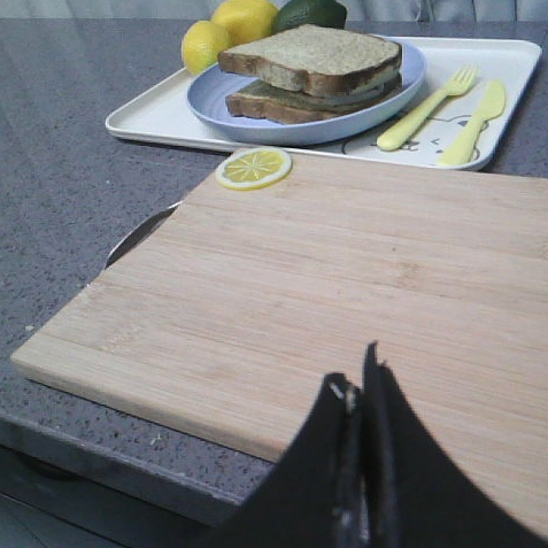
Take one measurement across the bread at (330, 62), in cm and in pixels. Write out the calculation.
Physical size ~ 15.4 cm
Edges: (231, 47), (398, 73)
Apparent size = sqrt((398 - 231)**2 + (73 - 47)**2) = 169 px
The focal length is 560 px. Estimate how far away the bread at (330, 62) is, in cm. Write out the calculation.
Distance from the camera = focal length * physical size / apparent size = 560 * 15.4 / 169 = 51.0 cm
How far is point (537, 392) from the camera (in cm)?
25.1
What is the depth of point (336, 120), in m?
0.447
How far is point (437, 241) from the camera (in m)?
0.343
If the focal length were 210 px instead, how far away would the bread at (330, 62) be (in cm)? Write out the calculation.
Distance from the camera = focal length * physical size / apparent size = 210 * 15.4 / 169 = 19.1 cm
